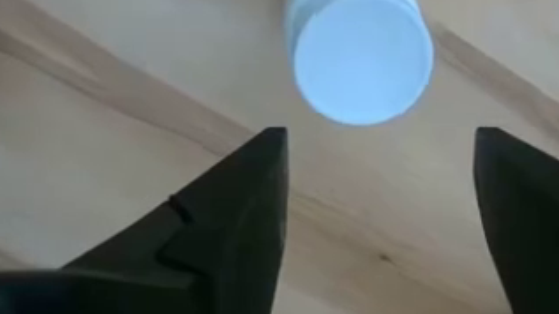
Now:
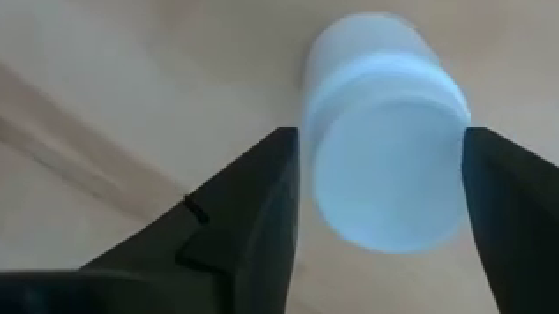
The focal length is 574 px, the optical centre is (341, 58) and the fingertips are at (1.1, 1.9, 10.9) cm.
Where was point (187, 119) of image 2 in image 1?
[179, 30]
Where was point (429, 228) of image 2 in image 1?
[399, 97]
